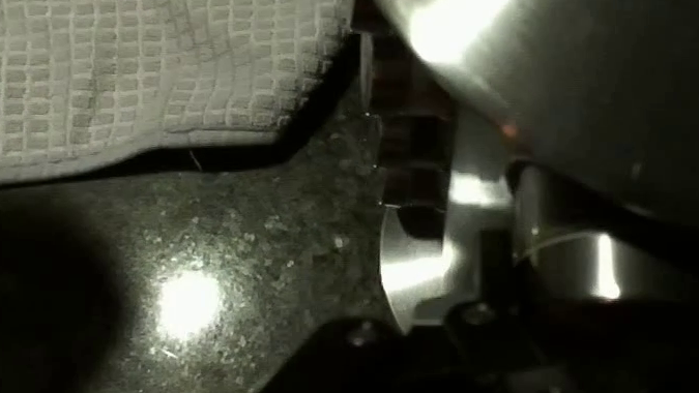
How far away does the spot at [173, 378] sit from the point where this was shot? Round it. 44 cm.
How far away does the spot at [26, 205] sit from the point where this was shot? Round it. 49 cm.
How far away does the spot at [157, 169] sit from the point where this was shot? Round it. 49 cm.
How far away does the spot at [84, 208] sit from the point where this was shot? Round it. 48 cm.
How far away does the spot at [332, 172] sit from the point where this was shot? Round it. 48 cm.
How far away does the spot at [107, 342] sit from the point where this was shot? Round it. 45 cm.
